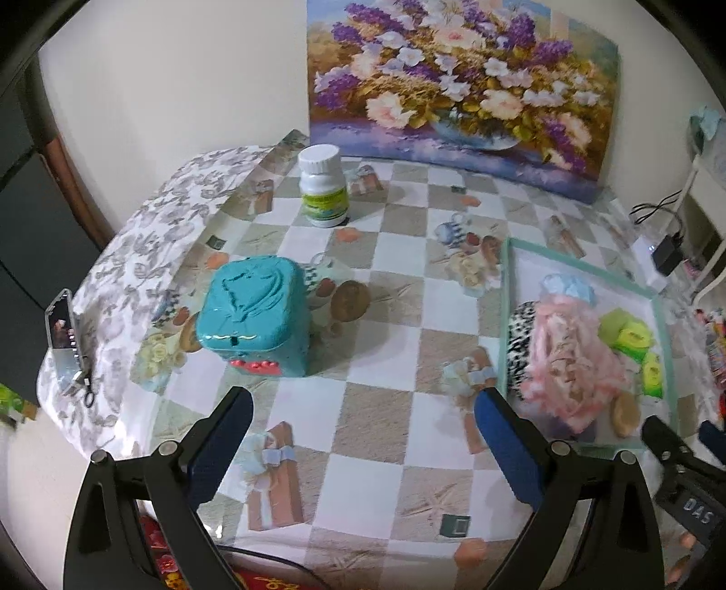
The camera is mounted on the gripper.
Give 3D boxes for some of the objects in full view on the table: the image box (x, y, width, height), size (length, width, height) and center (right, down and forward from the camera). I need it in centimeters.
- turquoise box: [196, 256, 114, 121]; [8.1, 7.8, 8.9]; [-8.3, 2.7, 22.8] cm

